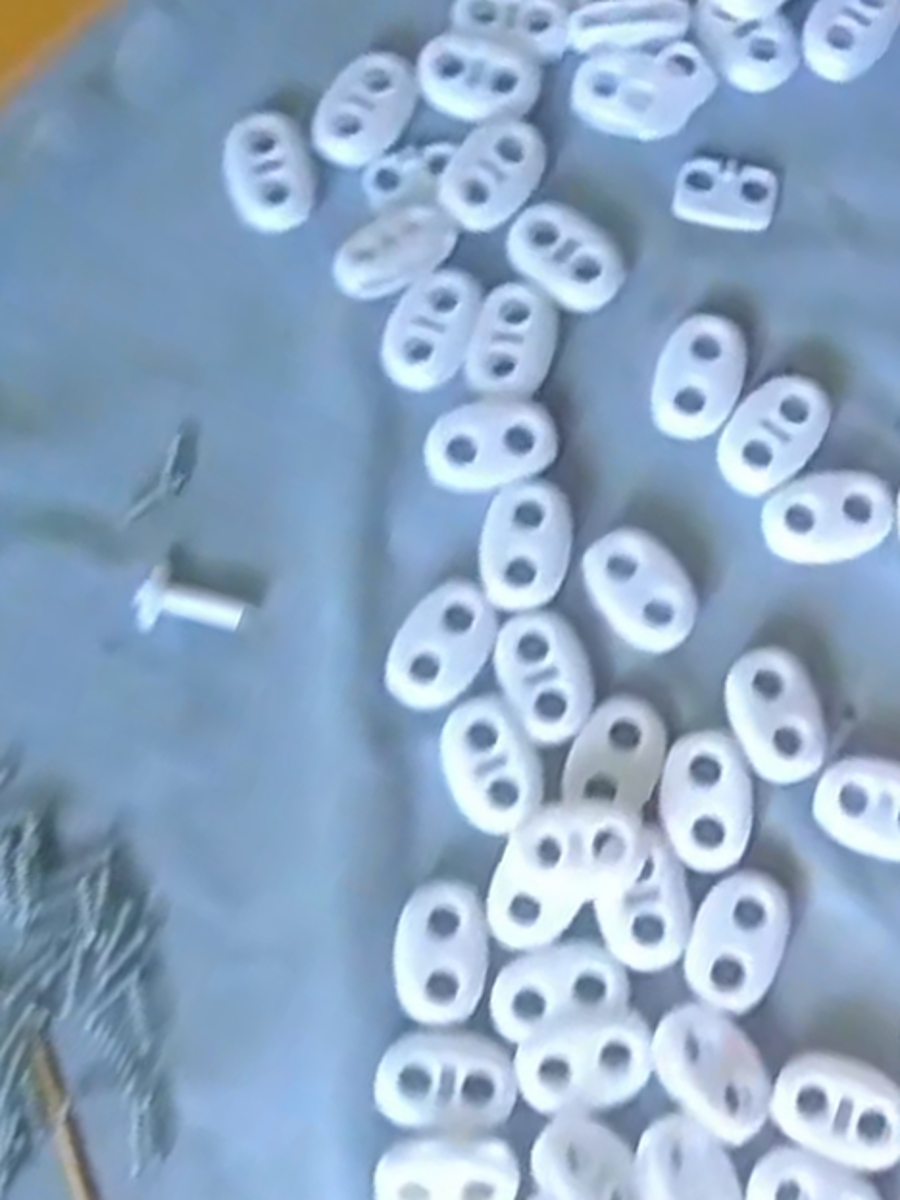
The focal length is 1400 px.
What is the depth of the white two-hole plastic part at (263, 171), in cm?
25.5
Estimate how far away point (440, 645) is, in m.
0.23
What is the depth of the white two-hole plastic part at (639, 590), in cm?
23.9
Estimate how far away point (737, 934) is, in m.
0.23
